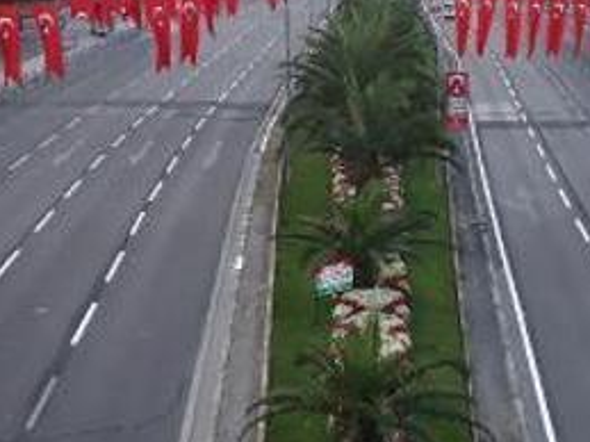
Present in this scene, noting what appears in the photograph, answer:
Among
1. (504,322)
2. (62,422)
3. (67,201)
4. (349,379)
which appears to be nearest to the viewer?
(349,379)

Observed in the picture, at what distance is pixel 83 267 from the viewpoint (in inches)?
1597

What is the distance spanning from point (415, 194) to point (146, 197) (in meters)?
9.74

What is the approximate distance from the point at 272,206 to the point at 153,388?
17.4 m

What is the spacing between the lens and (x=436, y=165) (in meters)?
52.8

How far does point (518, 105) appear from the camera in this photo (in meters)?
72.3

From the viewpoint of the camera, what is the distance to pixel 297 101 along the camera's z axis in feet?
157

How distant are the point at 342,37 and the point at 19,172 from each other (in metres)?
16.4

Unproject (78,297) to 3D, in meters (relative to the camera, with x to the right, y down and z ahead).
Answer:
(-5.61, 1.97, 37.56)

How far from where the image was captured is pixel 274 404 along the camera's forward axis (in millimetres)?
25521

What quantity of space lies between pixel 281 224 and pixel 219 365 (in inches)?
481

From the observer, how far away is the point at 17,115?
7071 centimetres

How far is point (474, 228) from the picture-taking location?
44.7m

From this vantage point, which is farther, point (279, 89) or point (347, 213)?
point (279, 89)

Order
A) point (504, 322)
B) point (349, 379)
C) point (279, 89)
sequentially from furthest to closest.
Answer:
point (279, 89), point (504, 322), point (349, 379)

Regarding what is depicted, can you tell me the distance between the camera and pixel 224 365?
104ft

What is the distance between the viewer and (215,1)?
72110mm

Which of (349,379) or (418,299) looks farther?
(418,299)

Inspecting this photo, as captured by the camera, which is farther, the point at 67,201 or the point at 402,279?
the point at 67,201

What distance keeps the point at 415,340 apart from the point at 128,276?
10.5 meters

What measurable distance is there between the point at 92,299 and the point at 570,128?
111 ft

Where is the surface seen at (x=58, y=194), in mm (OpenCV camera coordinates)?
(-8357, -941, 50953)

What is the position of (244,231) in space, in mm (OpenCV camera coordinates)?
(-1540, 311, 44367)
